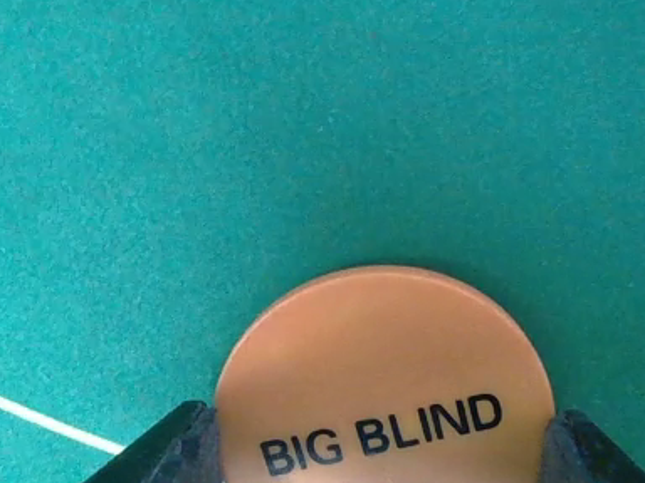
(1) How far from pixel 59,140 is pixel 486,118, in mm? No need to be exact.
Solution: 60 mm
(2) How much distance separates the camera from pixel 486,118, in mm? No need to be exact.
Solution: 86 mm
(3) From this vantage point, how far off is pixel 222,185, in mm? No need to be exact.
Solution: 93 mm
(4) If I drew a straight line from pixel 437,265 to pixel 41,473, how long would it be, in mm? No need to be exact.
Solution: 71 mm
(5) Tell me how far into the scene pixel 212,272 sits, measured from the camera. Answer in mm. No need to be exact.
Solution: 96 mm
